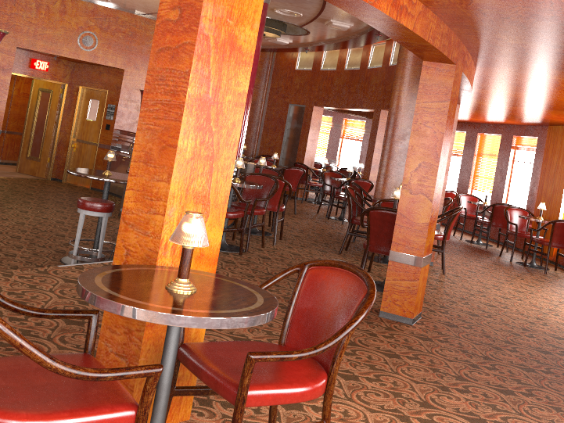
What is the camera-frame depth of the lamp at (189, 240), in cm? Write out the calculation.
Edge pixels: (191, 211), (185, 295)
True size across the line of sight ≈ 27.5 cm
Size in pixels = √((191 - 185)² + (295 - 211)²) = 84 px
Focal length ≈ 690 px
Depth = focal length · true size / size in pixels = 690 · 27.5 / 84 = 225.9 cm
